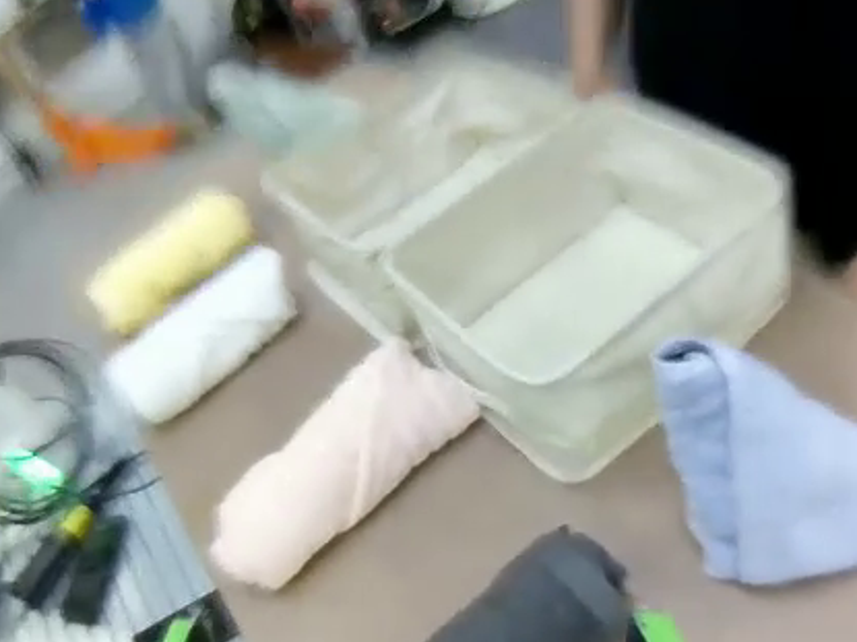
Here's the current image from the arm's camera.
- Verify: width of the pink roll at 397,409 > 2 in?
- Yes
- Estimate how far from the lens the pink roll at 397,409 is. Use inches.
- That's 23.8 in.
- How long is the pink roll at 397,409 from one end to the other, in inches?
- I'd say 9.6 in.
